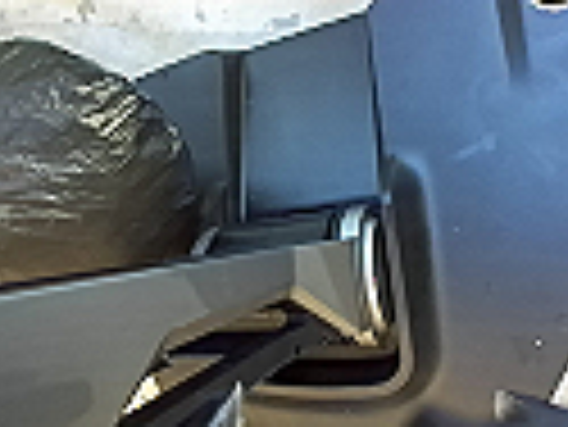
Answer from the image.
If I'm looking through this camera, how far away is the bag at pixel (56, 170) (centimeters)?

Approx. 31.0 cm.

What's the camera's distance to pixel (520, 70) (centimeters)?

Approx. 36.2 cm.

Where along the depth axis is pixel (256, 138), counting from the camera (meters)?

Approx. 0.509 m.

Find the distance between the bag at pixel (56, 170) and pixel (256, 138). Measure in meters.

Approx. 0.246 m.

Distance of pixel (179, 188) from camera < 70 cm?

Yep.

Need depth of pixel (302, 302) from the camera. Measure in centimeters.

Approx. 27.1 cm.

